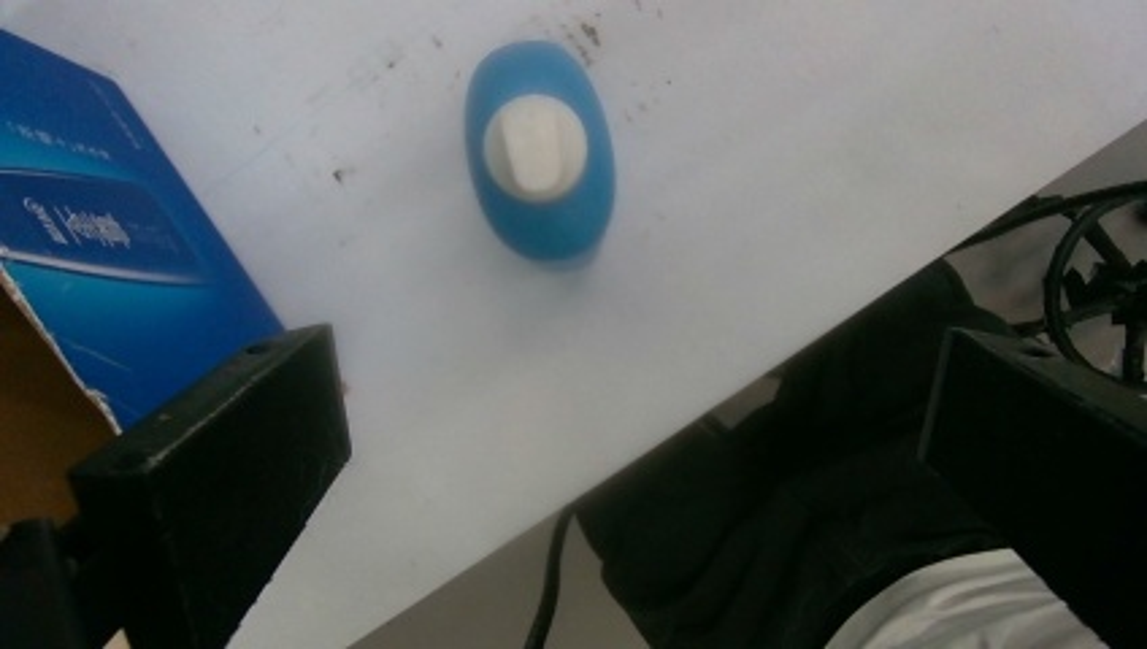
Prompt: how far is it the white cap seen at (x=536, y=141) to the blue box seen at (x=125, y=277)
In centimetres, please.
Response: 21.7 cm.

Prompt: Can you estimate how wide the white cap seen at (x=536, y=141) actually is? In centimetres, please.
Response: 3.1 cm.

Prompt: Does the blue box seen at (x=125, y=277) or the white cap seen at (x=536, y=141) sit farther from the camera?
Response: The blue box.

